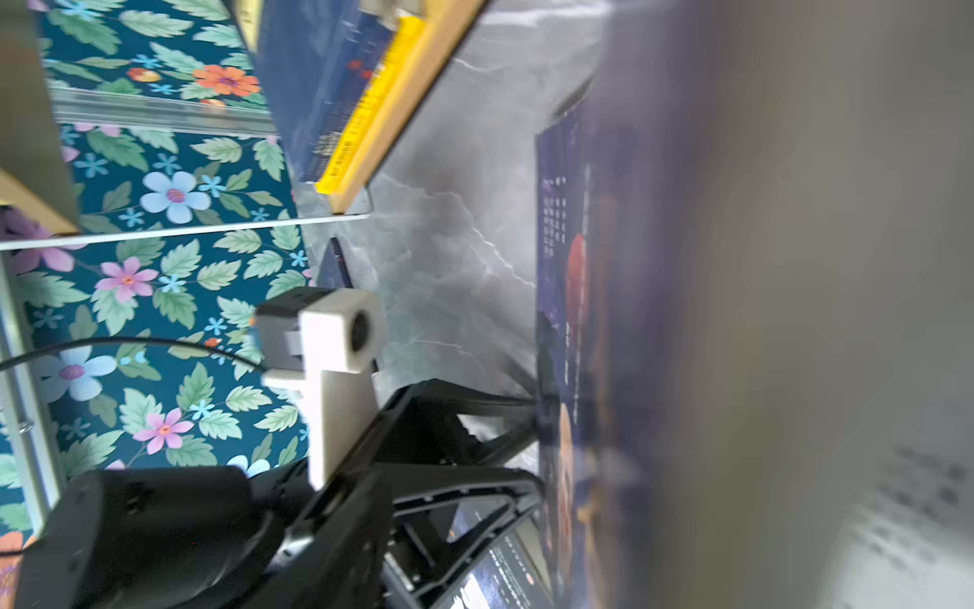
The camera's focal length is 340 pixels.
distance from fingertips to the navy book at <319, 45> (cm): 21.0
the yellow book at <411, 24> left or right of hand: left
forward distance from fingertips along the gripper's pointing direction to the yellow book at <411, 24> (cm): 12.2
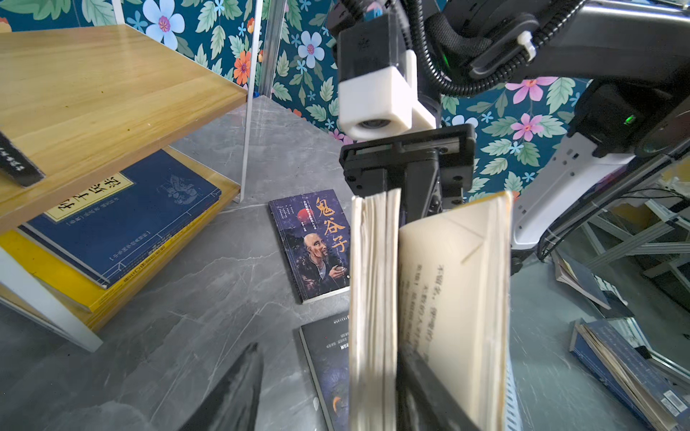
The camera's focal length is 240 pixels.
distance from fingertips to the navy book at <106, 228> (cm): 33.5
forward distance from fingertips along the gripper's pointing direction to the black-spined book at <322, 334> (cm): 18.7
